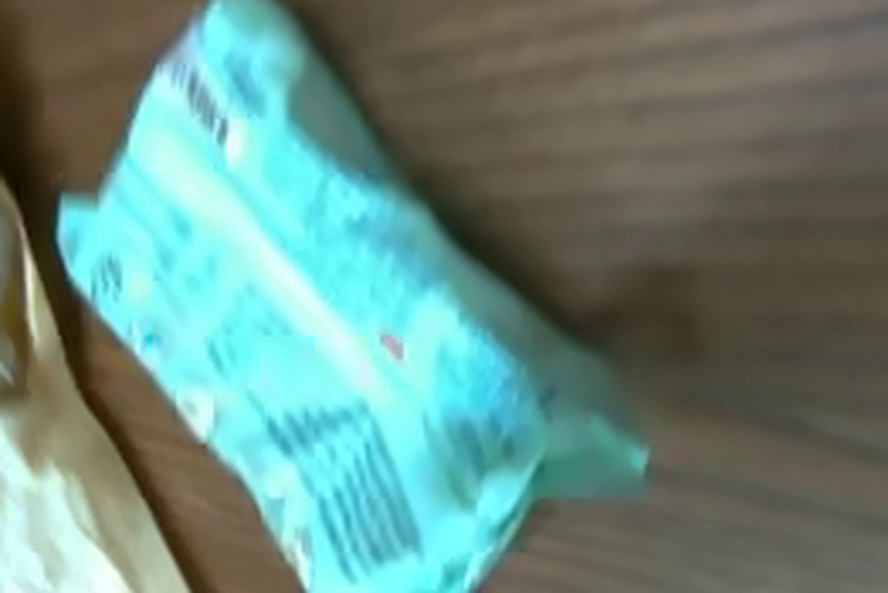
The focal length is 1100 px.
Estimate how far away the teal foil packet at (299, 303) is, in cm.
20.2
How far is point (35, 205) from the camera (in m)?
0.259
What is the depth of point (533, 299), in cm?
20.1
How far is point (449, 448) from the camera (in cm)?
18.4
